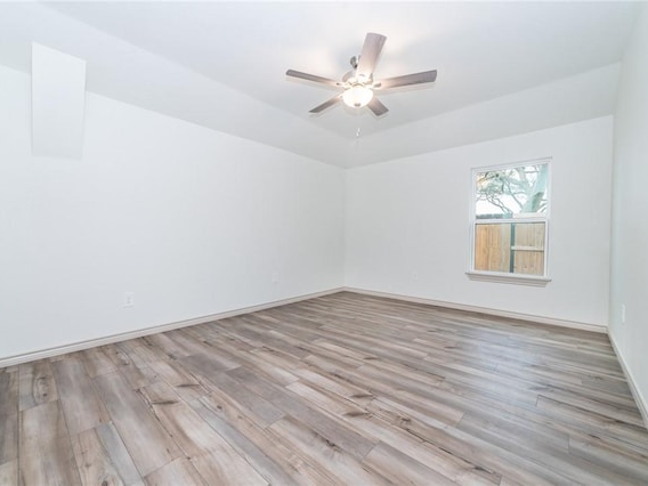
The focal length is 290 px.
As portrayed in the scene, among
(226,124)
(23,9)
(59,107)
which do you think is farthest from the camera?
(226,124)

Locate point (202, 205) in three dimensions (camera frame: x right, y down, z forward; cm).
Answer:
(-144, -44, 342)

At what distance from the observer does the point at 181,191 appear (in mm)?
3231

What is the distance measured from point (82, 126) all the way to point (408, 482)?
11.1ft

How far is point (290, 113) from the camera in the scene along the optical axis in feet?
11.9

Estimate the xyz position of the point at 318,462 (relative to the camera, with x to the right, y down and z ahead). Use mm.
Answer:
(-25, 999, 1329)

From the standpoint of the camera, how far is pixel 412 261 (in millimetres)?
4676

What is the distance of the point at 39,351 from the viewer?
2.36m

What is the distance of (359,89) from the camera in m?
2.34

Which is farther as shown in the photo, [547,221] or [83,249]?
[547,221]

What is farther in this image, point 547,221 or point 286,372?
point 547,221

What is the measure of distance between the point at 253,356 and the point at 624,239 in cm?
316

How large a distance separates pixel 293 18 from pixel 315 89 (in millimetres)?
998

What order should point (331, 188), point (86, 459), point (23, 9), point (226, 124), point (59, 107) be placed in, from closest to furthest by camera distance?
point (86, 459), point (23, 9), point (59, 107), point (226, 124), point (331, 188)

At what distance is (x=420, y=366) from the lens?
7.61 feet

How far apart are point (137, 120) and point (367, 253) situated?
3825 mm

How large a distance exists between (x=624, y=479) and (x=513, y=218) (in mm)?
3164

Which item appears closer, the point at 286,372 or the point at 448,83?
the point at 286,372

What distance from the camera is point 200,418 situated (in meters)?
1.64

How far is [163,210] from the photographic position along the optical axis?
309 cm

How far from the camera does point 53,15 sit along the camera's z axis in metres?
1.96

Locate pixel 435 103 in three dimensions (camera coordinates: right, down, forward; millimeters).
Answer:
(1263, -1594, 3357)

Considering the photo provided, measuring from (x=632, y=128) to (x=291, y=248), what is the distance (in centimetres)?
375
